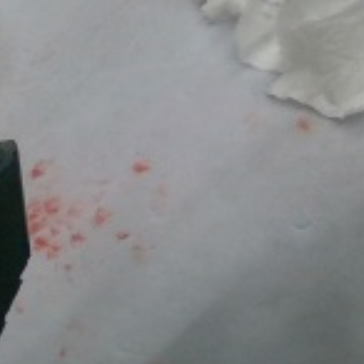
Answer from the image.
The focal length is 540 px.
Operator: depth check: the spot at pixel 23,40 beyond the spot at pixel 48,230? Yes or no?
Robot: Yes.
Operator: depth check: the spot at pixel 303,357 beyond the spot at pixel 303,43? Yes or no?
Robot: No.
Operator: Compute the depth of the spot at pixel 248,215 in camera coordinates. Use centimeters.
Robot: 13.5 centimetres.
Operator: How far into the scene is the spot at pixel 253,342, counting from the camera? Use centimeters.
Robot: 11.8 centimetres.
